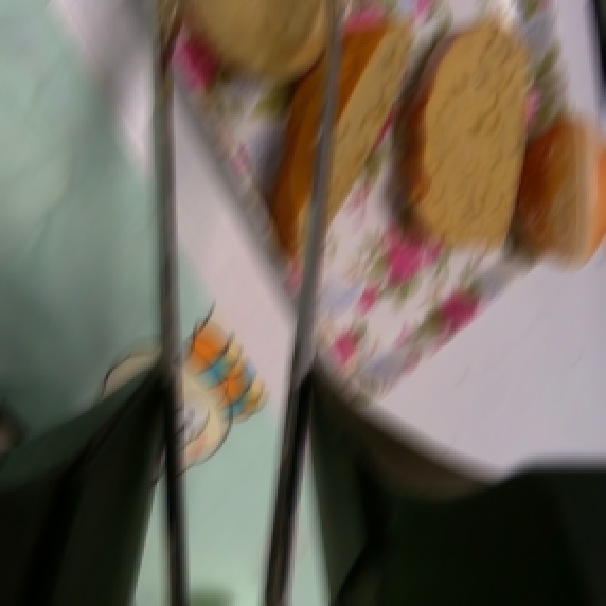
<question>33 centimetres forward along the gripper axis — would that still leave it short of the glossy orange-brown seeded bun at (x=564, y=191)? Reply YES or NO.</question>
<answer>NO</answer>
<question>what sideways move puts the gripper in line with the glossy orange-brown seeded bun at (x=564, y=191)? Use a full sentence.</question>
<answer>Seen from the wrist camera, the glossy orange-brown seeded bun at (x=564, y=191) is offset from the fingertips by 17.6 centimetres right.</answer>
